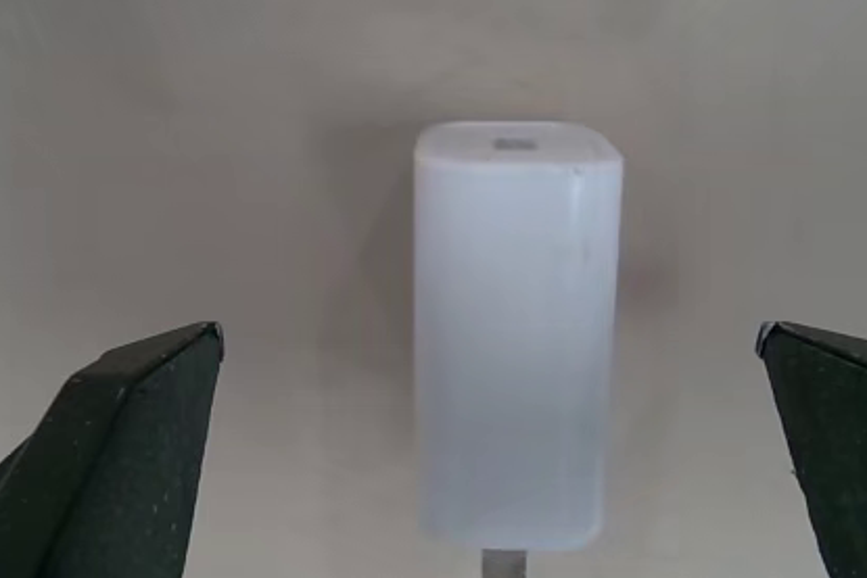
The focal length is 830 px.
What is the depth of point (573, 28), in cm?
11.0
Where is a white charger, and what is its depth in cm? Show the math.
Pixel: (517, 332)
Endpoints: (414, 354), (611, 354)
Span in the image = 611 − 414 = 197 px
Actual span ≈ 2.3 cm
Depth = focal length × actual span ÷ span in the image = 830 × 2.3 ÷ 197 = 9.7 cm
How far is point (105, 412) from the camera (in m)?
0.071
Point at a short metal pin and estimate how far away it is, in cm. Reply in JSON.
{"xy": [504, 568], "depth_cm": 11.7}
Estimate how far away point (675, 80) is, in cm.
11.2
